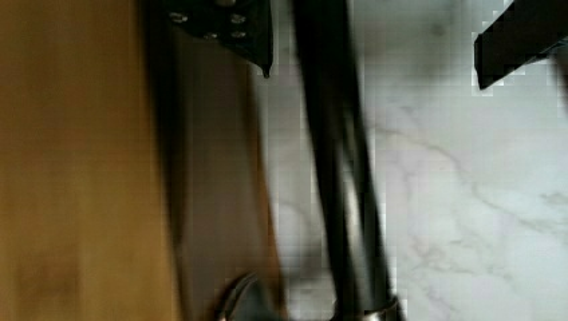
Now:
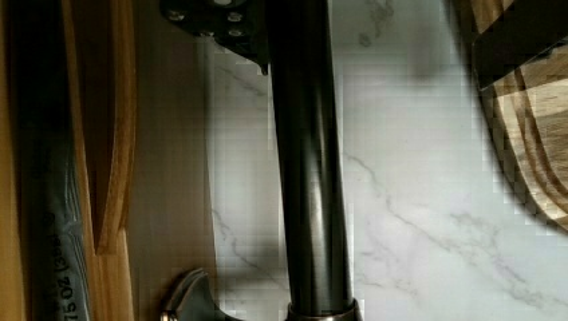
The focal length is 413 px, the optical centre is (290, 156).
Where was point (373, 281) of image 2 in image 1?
[464, 269]
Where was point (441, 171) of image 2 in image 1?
[527, 153]
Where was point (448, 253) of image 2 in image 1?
[541, 235]
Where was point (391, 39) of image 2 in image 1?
[463, 25]
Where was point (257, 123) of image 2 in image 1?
hidden
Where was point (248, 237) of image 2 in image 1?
hidden
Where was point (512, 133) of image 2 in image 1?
out of view
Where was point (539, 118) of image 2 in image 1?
out of view
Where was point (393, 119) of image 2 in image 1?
[472, 105]
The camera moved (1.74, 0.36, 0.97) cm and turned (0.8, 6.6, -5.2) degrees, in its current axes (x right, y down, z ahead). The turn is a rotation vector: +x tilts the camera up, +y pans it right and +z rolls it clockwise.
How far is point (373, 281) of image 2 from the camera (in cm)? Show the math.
Match in image 1: (464, 269)
Lens distortion: small
Corrected for the turn = (464, 269) rotated by (-0.8, -6.6, 5.2) degrees = (400, 283)
Disparity in x = 400 - 373 = 27 px
Pixels from centre = 400 - 290 = 110 px
Depth = (focal length · move right - pixels from centre · move ahead) / disparity = (413 · 1.74 - 110 · 0.97) / 27 = (718.62 - 106.7) / 27 = 611.92 / 27 = 22.7 cm
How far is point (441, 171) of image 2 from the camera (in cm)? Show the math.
Match in image 1: (527, 153)
Lens distortion: small
Corrected for the turn = (527, 153) rotated by (-0.8, -6.6, 5.2) degrees = (467, 177)
Disparity in x = 467 - 441 = 26 px
Pixels from centre = 467 - 290 = 177 px
Depth = (focal length · move right - pixels from centre · move ahead) / disparity = (413 · 1.74 - 177 · 0.97) / 26 = (718.62 - 171.69) / 26 = 546.93 / 26 = 21.0 cm
